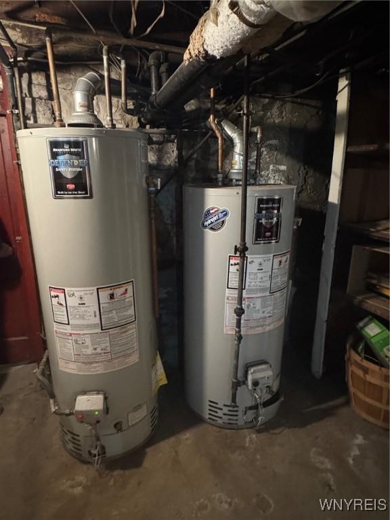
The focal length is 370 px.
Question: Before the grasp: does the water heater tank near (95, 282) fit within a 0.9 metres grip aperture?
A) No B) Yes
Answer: B) Yes

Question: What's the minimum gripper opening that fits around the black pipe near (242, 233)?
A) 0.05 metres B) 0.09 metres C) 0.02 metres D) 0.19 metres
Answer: C) 0.02 metres

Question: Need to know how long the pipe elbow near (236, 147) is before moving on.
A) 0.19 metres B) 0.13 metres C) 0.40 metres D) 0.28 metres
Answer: D) 0.28 metres

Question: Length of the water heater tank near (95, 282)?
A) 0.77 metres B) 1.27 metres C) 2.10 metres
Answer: B) 1.27 metres

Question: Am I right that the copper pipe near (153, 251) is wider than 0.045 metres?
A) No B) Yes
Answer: A) No

